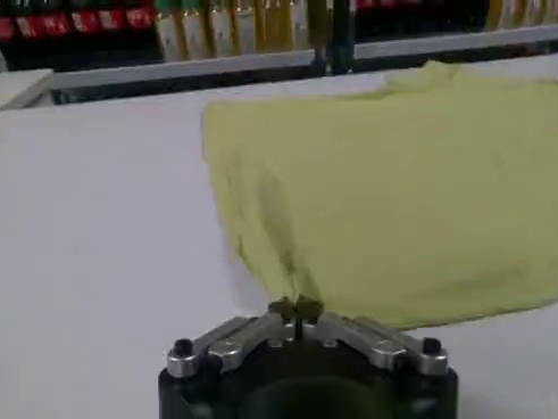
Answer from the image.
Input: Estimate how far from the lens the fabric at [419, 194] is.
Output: About 32.7 centimeters
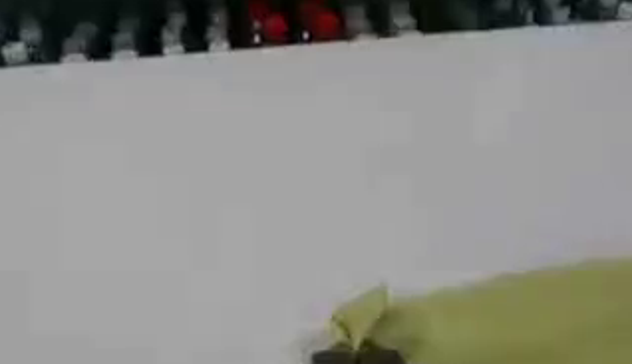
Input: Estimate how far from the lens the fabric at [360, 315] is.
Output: About 23.3 centimeters
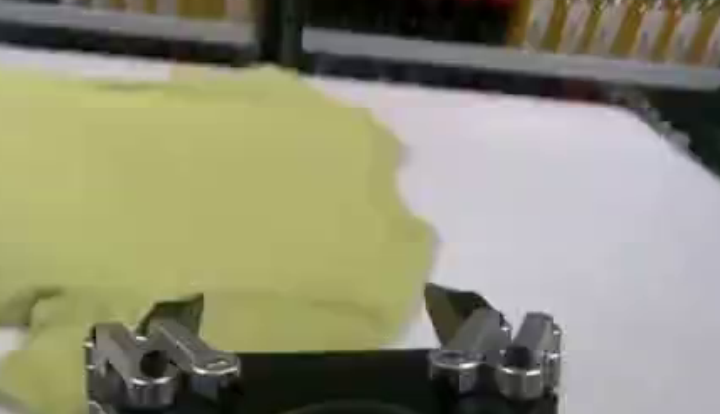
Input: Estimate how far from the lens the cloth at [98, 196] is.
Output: About 35.4 centimeters
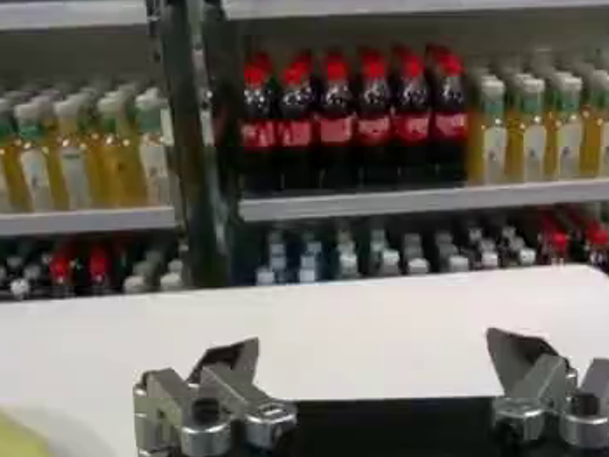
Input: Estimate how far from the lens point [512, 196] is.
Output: About 103.7 centimeters
